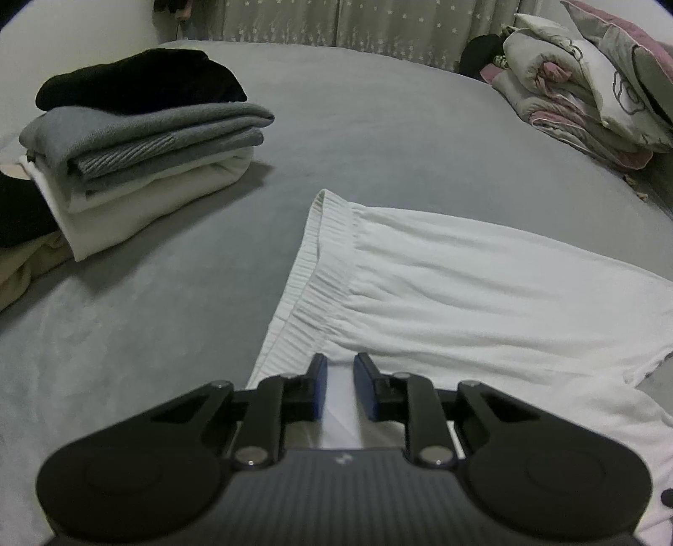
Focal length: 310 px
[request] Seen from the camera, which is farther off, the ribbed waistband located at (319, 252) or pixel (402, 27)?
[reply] I think pixel (402, 27).
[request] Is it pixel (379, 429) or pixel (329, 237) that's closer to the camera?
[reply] Pixel (379, 429) is nearer the lens.
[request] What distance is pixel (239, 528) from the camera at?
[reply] I'd estimate 0.038 m.
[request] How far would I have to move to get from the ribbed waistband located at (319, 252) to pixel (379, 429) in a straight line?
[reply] Just about 0.119 m.
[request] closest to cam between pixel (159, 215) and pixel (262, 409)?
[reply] Pretty sure it's pixel (262, 409).
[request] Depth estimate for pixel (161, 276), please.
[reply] That's 0.181 m.
